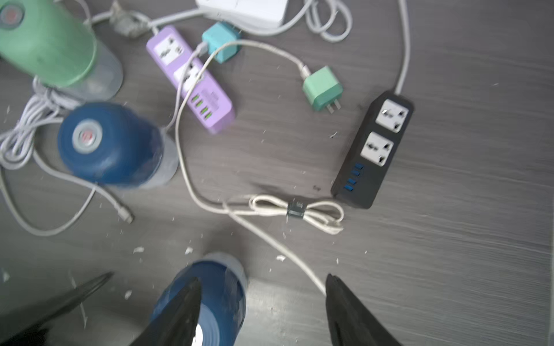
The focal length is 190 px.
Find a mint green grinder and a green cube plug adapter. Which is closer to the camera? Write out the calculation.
Mint green grinder: pixel (49, 43), depth ≈ 21.3 cm
Green cube plug adapter: pixel (322, 88), depth ≈ 28.0 cm
Depths: 21.3 < 28.0
Answer: mint green grinder
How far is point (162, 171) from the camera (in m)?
0.250
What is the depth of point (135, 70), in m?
0.323
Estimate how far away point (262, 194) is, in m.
0.293
